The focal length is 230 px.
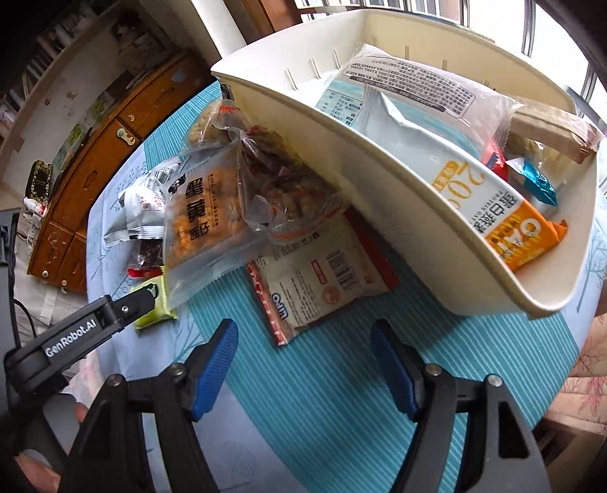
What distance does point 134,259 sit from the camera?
195 mm

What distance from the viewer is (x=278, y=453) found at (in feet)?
0.398

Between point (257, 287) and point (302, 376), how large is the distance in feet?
0.218

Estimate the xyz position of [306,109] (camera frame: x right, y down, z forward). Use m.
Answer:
(0.001, -0.070, 0.090)

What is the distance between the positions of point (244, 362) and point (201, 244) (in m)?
0.090

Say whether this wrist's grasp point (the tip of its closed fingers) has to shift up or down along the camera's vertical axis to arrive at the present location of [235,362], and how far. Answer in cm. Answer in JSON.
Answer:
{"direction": "down", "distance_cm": 3.7}

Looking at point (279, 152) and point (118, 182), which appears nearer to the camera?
point (279, 152)

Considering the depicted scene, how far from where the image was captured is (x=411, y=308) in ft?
0.439

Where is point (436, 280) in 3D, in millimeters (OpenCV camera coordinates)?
(69, 10, 107)

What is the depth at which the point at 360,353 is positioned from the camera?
0.133 m

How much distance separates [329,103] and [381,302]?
15.7 cm

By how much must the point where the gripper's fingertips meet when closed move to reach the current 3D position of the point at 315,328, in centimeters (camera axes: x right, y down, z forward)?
(0.6, 0.7, 1.7)

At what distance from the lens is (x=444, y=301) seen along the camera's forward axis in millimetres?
118

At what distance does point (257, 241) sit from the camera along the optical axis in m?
0.148

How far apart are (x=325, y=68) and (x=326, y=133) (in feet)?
0.809

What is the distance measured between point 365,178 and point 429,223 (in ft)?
0.124

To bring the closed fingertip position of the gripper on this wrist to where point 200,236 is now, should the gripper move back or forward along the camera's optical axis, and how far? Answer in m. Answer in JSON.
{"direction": "forward", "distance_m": 0.026}

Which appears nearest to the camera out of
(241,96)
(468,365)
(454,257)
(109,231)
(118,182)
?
(454,257)

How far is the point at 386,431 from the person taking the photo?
0.363 feet

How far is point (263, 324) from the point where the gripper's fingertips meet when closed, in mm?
41

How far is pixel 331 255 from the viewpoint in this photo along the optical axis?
143 millimetres

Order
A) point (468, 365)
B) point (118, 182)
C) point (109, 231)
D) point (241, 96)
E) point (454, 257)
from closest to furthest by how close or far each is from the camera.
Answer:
point (454, 257) < point (468, 365) < point (241, 96) < point (109, 231) < point (118, 182)

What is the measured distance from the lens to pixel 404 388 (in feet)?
0.223

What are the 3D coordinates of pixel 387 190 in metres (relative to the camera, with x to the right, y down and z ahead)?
(0.034, -0.029, 0.088)

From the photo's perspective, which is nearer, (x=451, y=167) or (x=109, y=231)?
(x=451, y=167)

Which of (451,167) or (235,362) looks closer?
(451,167)

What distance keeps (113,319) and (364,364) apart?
0.491 feet
